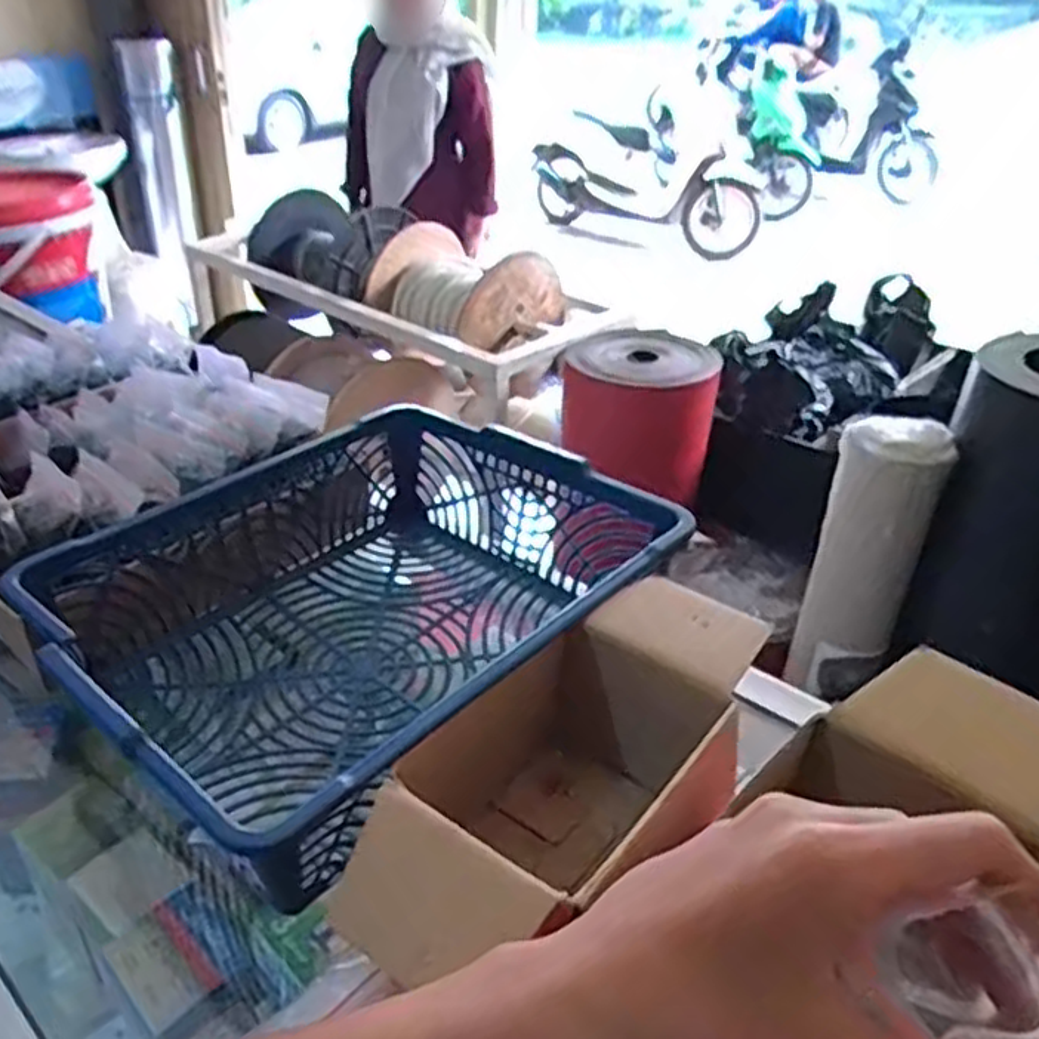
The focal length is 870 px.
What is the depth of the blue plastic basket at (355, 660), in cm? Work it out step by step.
Opposite edges: (267, 903), (680, 507)
Physical size ≈ 30.0 cm
Size in pixels = √((680 − 267)² + (903 − 507)²) = 572 px
Distance from the camera = focal length × physical size / size in pixels = 870 × 30.0 / 572 = 45.6 cm
